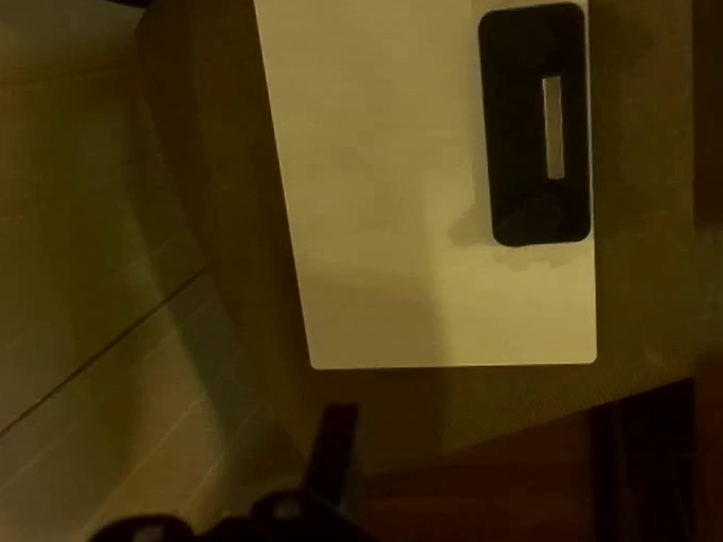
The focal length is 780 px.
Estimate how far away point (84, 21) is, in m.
0.648
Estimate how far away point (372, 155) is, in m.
0.487
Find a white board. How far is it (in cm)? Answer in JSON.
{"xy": [395, 176], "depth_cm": 48.9}
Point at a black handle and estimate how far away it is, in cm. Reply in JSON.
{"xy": [517, 134], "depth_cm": 45.4}
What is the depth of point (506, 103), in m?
0.448
